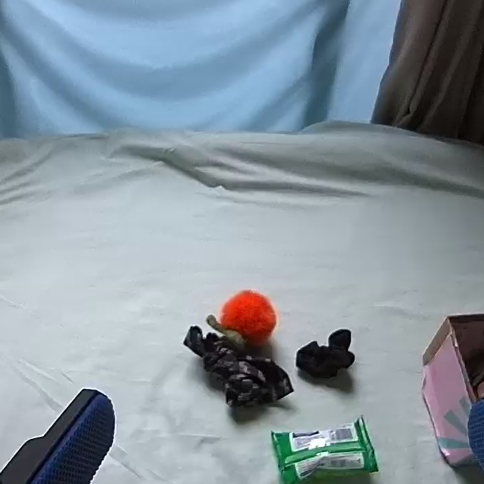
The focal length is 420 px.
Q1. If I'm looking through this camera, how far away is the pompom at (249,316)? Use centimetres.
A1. 51.7cm

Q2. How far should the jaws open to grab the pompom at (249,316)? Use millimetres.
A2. 72mm

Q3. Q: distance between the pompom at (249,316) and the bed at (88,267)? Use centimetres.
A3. 28.4cm

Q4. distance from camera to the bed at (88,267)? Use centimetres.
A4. 60.1cm

